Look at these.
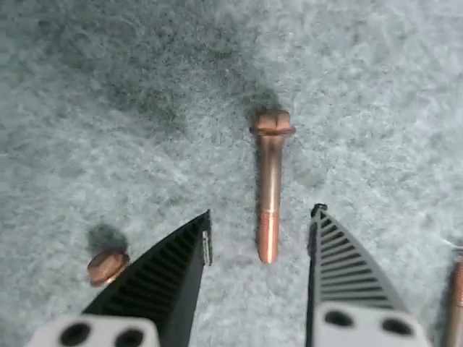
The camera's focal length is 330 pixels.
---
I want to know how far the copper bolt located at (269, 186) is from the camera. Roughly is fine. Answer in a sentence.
Its depth is about 0.15 meters.

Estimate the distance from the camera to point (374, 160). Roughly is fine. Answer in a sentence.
I'd estimate 0.16 meters.

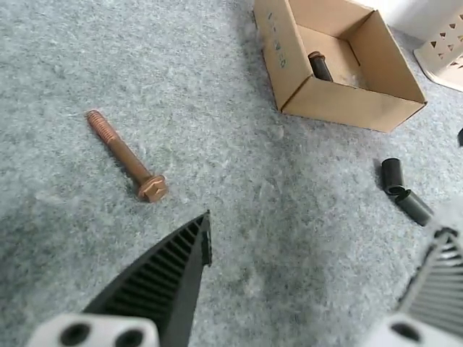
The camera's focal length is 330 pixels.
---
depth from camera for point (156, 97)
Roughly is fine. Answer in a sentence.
It's roughly 0.26 meters from the lens.

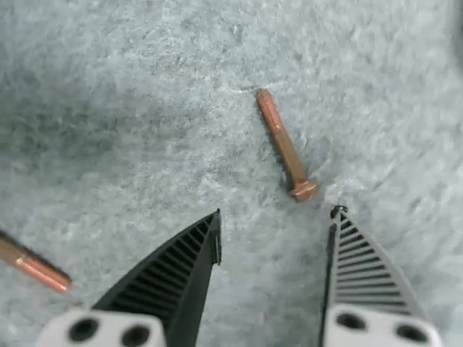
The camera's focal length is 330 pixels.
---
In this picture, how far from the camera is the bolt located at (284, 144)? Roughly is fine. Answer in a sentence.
That's 0.20 meters.

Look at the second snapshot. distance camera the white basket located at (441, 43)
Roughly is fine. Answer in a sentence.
That's 0.47 meters.

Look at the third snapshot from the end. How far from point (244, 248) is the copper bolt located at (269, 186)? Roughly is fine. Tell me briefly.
Just about 0.04 meters.

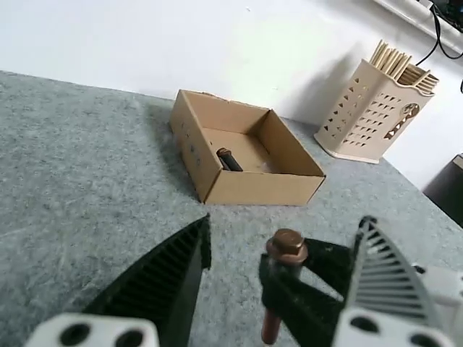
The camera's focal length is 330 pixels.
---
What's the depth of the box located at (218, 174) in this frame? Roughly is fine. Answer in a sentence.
It's 0.32 meters away.

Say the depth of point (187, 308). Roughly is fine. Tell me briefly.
Depth: 0.10 meters.

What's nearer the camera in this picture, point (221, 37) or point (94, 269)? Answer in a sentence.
I'd say point (94, 269).

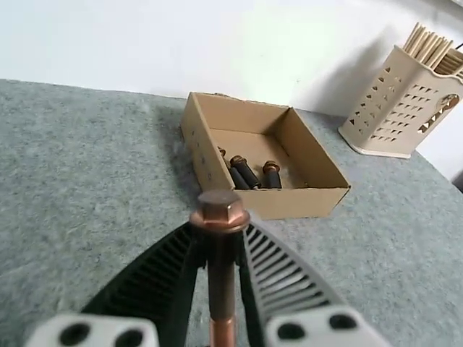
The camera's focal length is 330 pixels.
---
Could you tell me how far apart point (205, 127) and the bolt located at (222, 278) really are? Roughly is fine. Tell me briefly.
Around 0.24 meters.

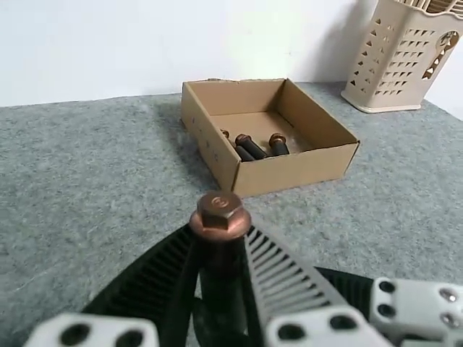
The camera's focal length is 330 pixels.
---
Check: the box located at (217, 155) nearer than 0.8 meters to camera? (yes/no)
Yes.

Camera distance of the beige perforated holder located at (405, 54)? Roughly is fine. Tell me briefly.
Depth: 0.53 meters.

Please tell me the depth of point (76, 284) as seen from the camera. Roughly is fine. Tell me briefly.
0.26 meters or so.

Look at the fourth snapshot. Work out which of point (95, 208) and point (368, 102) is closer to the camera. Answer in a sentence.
Point (95, 208) is the nearer one.

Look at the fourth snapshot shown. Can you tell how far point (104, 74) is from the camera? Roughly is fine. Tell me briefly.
0.43 meters, roughly.

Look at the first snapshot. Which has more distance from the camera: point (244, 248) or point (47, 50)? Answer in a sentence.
It would be point (244, 248).

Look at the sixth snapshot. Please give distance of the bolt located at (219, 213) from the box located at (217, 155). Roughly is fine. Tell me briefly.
roughly 0.26 meters

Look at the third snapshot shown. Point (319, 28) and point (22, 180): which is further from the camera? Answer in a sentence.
My answer is point (319, 28).

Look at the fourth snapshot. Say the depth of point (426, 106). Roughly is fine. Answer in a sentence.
It's 0.77 meters away.

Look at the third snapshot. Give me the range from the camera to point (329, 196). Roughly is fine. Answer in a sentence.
Its depth is about 0.21 meters.

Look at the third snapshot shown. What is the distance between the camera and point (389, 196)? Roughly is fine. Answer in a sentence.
It's about 0.22 meters away.

